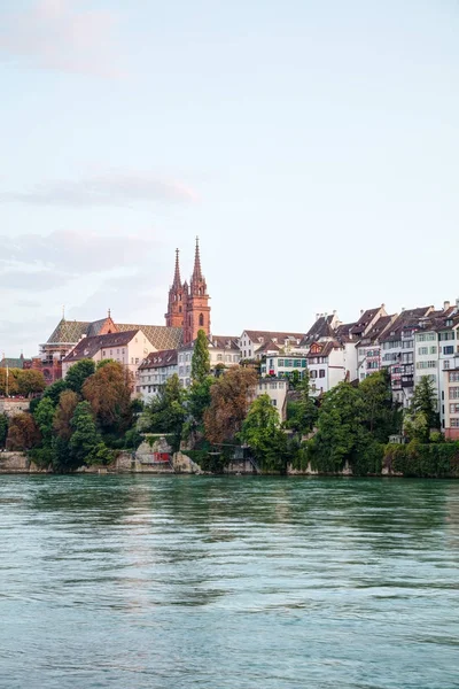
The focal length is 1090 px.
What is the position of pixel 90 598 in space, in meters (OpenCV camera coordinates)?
(-4.15, 7.56, 32.38)

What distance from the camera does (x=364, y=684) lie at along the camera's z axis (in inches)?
915

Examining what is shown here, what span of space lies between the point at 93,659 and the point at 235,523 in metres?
31.2

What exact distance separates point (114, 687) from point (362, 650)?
6338 millimetres

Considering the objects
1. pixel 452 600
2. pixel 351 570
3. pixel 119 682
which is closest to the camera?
pixel 119 682

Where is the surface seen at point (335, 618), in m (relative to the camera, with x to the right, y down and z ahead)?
(2.87, 7.40, 29.42)

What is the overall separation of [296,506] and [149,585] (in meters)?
33.1

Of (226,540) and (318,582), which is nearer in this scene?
(318,582)

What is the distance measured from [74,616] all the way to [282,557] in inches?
515

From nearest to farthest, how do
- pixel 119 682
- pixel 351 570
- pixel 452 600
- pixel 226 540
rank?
pixel 119 682
pixel 452 600
pixel 351 570
pixel 226 540

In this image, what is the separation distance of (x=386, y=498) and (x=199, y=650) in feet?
154

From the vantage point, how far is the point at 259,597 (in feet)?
107

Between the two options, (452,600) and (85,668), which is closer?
(85,668)

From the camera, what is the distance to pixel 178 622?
29.1m

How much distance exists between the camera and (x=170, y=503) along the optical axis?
72.6 metres

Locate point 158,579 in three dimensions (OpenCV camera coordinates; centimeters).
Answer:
(-234, 779, 3616)

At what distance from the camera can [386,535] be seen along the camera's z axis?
4797 centimetres

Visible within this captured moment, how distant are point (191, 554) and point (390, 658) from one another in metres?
18.0

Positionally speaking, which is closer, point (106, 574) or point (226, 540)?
point (106, 574)

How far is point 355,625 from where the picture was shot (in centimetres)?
2862

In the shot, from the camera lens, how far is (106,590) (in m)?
33.7

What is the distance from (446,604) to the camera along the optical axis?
102 feet

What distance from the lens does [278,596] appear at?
32.6 metres
